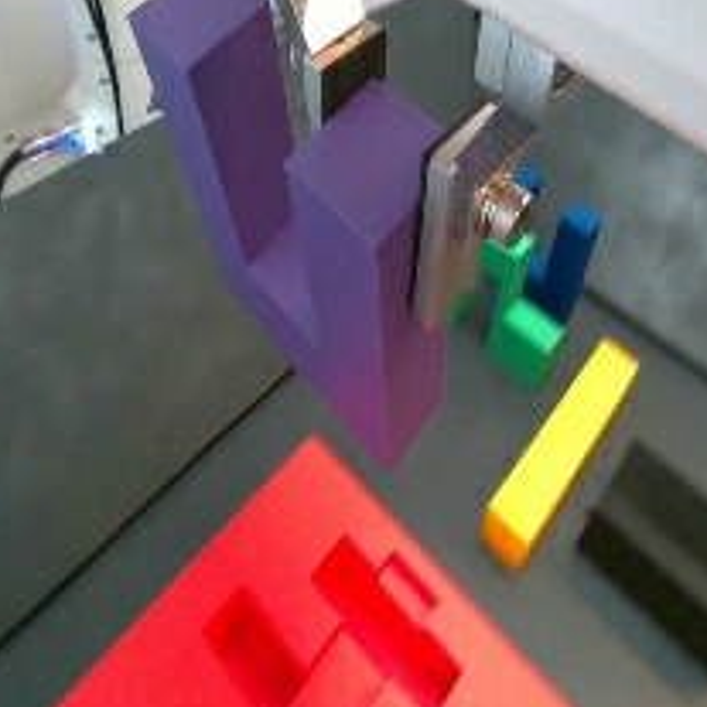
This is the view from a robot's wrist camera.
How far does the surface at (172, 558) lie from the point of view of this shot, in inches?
Roughly 16.6 inches.

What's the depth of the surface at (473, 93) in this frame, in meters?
0.689 meters from the camera.

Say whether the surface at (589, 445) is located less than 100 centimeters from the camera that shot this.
Yes.

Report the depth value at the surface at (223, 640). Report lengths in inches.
Its depth is about 14.7 inches.

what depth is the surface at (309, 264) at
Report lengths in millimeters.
Its depth is about 148 millimeters.

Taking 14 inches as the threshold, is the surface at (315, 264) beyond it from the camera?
No.

